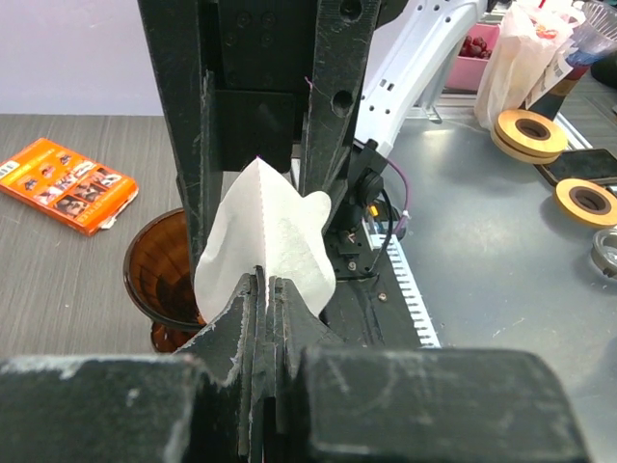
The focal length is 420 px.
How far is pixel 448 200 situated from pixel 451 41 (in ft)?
0.92

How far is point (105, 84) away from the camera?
0.68 metres

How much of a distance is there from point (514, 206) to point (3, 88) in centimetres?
85.7

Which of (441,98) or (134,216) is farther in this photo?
(441,98)

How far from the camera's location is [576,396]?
0.49m

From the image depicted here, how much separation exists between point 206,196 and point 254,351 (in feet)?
0.31

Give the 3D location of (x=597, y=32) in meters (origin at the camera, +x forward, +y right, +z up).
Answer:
(0.719, 0.473, 0.327)

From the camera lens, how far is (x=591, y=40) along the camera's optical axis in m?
0.72

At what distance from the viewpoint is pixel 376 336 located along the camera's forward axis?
1.630ft

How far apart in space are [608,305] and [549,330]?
0.11 m

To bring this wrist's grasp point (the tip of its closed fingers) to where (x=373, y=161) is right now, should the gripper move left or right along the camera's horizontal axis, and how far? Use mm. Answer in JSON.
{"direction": "right", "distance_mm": 88}

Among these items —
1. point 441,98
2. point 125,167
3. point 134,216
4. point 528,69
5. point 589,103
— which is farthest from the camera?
point 589,103

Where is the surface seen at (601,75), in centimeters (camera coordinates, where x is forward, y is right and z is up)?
(307.7, 205.0, 109.6)

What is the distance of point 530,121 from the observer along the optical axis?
0.77 m

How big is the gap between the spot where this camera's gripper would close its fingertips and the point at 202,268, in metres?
0.03

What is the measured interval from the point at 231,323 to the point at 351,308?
1.420 feet

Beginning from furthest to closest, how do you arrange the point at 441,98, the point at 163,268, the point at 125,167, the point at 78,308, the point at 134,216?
the point at 441,98, the point at 125,167, the point at 134,216, the point at 78,308, the point at 163,268

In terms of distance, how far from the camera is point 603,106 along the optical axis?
284.6 centimetres

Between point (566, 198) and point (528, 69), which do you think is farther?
point (528, 69)

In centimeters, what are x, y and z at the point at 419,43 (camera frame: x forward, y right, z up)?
(45.4, 11.8, 20.0)

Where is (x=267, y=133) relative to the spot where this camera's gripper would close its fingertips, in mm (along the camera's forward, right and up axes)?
(48, -5, 65)

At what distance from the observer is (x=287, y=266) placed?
0.457ft

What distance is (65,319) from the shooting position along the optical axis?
1.459 ft

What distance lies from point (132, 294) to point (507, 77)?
741 mm

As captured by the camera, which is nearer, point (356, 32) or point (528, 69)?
point (356, 32)

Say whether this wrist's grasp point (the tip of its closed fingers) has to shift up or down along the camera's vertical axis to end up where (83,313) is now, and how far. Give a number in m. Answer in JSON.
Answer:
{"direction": "down", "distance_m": 0.075}

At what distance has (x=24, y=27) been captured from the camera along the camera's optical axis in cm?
58.8
